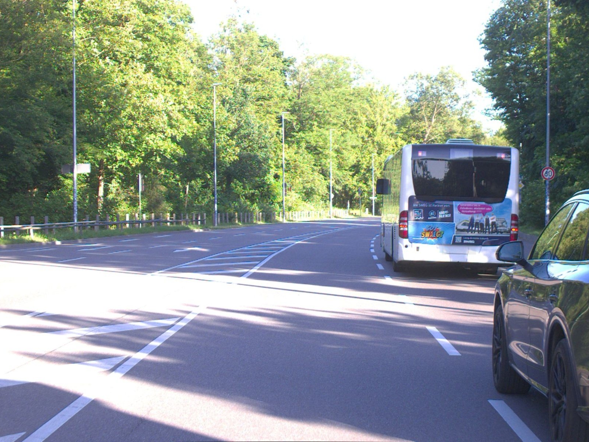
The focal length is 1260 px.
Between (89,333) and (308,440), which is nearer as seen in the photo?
(308,440)

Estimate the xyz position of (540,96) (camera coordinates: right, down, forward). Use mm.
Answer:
(14497, -7279, 74408)

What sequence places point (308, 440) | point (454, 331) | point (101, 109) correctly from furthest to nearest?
point (101, 109) > point (454, 331) > point (308, 440)

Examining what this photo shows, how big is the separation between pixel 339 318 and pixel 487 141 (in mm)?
9887

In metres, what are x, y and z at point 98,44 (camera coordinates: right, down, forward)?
(-10.26, -9.20, 65.87)

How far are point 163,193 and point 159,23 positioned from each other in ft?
40.0

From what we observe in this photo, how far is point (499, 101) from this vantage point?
80.1 meters

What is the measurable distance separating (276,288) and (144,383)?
12.7 metres

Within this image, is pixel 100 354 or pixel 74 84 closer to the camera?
pixel 100 354

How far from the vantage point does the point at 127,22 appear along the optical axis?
68339mm

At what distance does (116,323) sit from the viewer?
632 inches

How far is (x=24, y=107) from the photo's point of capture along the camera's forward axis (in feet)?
189

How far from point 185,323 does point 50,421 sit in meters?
7.50

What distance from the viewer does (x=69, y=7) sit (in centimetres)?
5819

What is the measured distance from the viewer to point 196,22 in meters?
73.3

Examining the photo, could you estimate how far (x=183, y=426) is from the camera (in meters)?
8.88

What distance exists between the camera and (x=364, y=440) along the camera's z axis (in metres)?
8.45

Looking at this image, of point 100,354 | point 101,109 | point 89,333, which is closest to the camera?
point 100,354

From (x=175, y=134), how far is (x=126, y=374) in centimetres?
5683

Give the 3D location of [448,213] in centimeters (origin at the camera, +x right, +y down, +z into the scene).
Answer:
(318, -15, 2607)

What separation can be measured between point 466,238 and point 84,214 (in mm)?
40991

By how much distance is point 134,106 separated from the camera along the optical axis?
6494cm

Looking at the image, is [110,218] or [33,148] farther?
[110,218]
